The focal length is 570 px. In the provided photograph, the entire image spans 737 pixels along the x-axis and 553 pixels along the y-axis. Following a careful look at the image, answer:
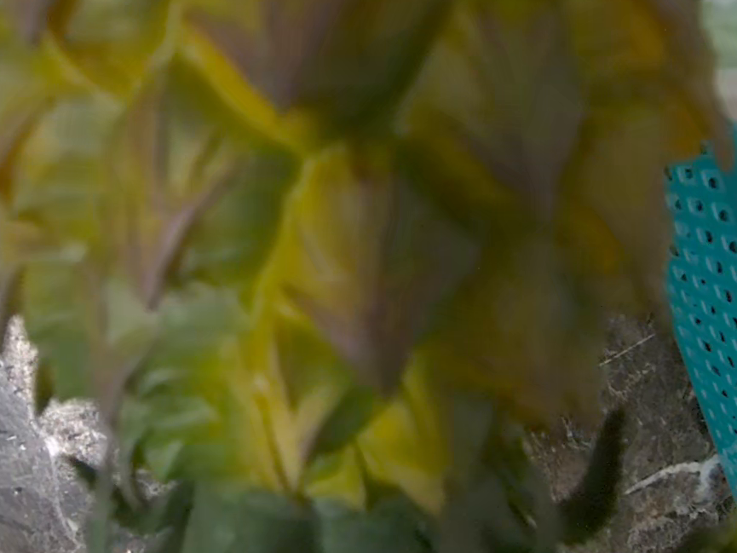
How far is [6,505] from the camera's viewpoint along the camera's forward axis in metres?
0.210

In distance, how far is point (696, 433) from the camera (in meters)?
0.280

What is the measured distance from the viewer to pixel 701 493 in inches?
11.23

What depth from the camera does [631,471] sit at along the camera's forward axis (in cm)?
27.4

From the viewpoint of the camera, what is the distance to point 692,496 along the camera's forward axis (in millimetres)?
284
